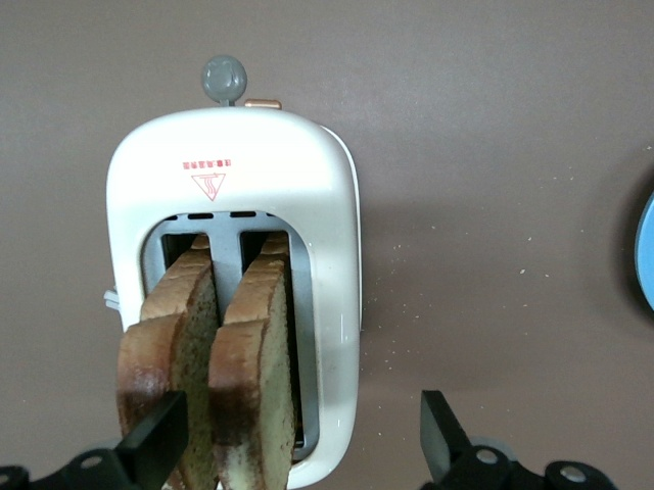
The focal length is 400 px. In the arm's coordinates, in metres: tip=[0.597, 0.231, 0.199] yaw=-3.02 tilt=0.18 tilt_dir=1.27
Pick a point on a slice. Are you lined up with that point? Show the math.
Slice: pixel (250, 402)
Spot straight below the gripper: (317, 345)
Gap right in the image ≈ -0.018 m
Gap up in the image ≈ 0.009 m (as if seen from straight overhead; perspective puts the point's pixel below the landing spot)
Image right, in the arm's axes = (cos(yaw), sin(yaw)) = (cos(-3.02), sin(-3.02)) = (-0.993, -0.121)
Image up, in the arm's axes = (-sin(yaw), cos(yaw)) = (0.121, -0.993)
Move = gap right × image right + gap up × image up = -0.018 × (-0.993, -0.121) + 0.009 × (0.121, -0.993) = (0.019, -0.007) m
Target = tip + move = (0.597, 0.231) + (0.019, -0.007) = (0.616, 0.224) m
Distance to move = √(0.019² + (-0.007)²) = 0.02025 m
Lined up (within 0.02 m)? 0.02025 ≥ 0.02, so no
